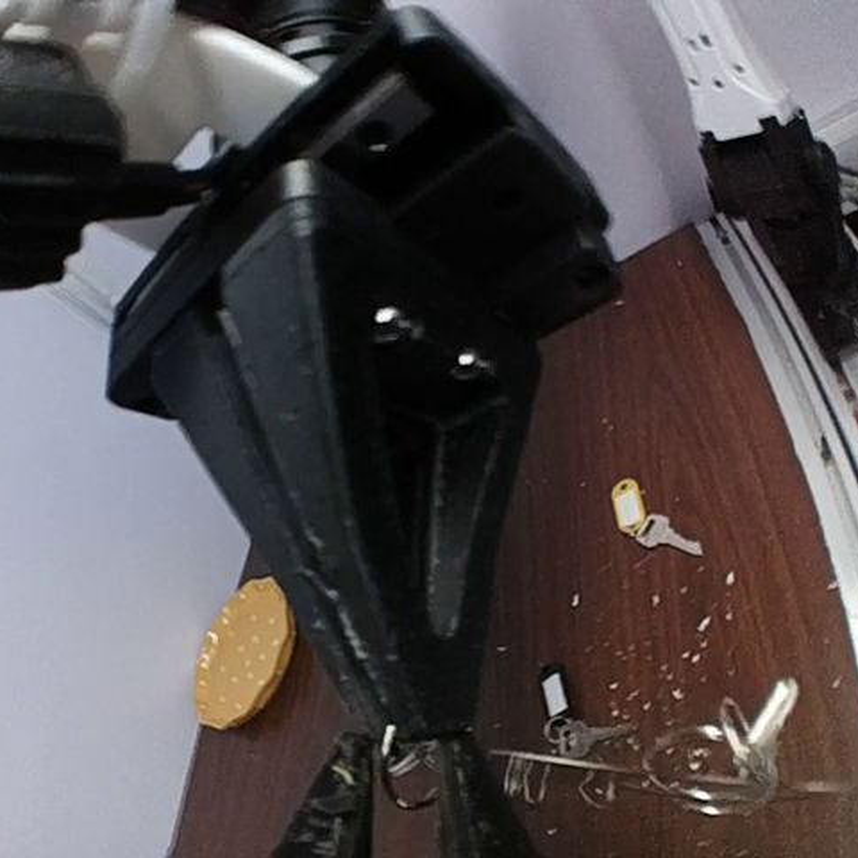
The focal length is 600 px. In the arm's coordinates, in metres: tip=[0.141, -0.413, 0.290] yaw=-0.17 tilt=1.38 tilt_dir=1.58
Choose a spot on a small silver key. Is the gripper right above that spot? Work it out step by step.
Small silver key: pixel (658, 531)
Going straight down, the gripper lands at: (778, 845)
Offset right in the image ≈ -0.010 m
Offset up in the image ≈ 0.225 m
Image right, in the arm's axes = (cos(yaw), sin(yaw)) = (cos(-0.17), sin(-0.17)) = (0.986, -0.169)
Image up, in the arm's axes = (-sin(yaw), cos(yaw)) = (0.169, 0.986)
Move = offset right · image right + offset up · image up = -0.010 · (0.986, -0.169) + 0.225 · (0.169, 0.986) = (0.028, 0.224) m
New position = tip + move = (0.141, -0.413) + (0.028, 0.224) = (0.169, -0.189) m
Distance to move = √(0.028² + 0.224²) = 0.226 m
Lined up (within 0.02 m)? 0.226 ≥ 0.02, so no
